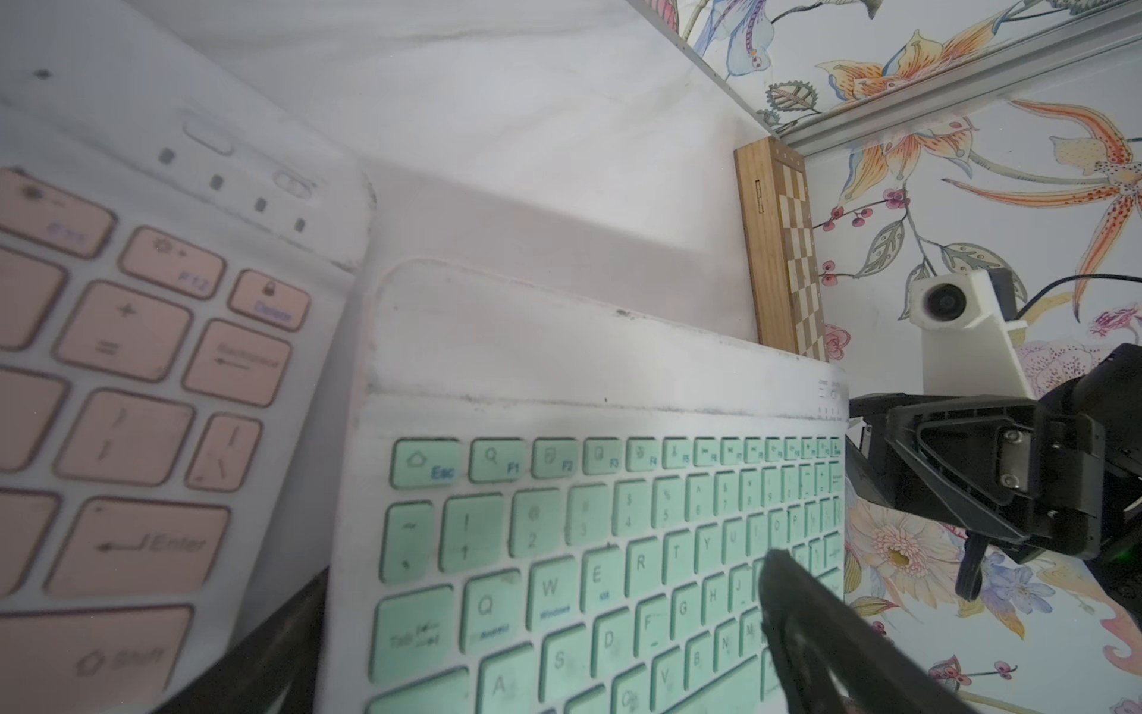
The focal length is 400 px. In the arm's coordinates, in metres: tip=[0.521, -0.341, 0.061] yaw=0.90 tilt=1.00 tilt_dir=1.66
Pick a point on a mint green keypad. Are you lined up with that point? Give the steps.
Mint green keypad: at (553, 450)
Where the gripper would land if lowered straight down: (567, 574)
Error right in the picture ≈ -0.007 m
Error up in the picture ≈ 0.028 m
Picture right, in the arm's axes = (cos(yaw), sin(yaw)) = (cos(0.90), sin(0.90)) = (0.622, 0.783)
Picture up, in the arm's axes = (-sin(yaw), cos(yaw)) = (-0.783, 0.622)
Move = error right * picture right + error up * picture up = -0.007 * (0.622, 0.783) + 0.028 * (-0.783, 0.622) = (-0.026, 0.012) m
Target = tip + move = (0.521, -0.341) + (-0.026, 0.012) = (0.495, -0.329) m
Length of the move = sqrt((-0.026)^2 + 0.012^2) = 0.029 m
Lined up (within 0.02 m)? 0.029 >= 0.02, so no
